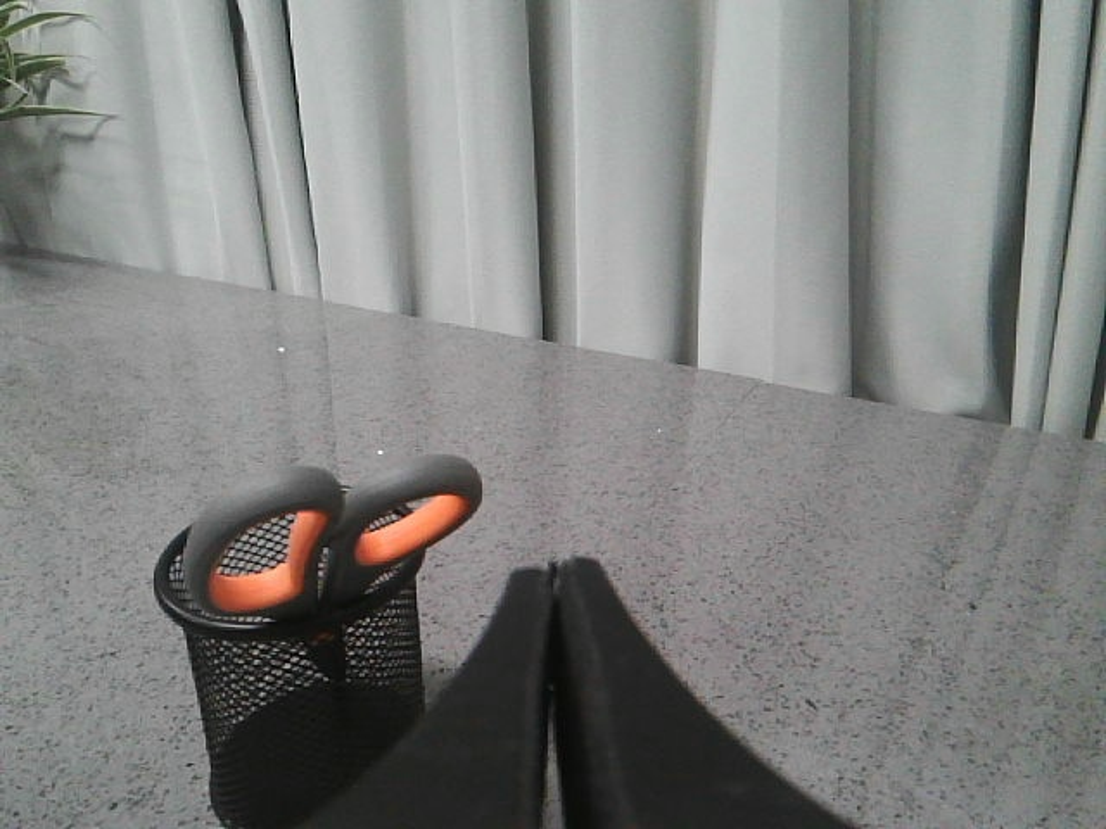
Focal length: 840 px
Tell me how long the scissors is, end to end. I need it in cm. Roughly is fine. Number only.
8
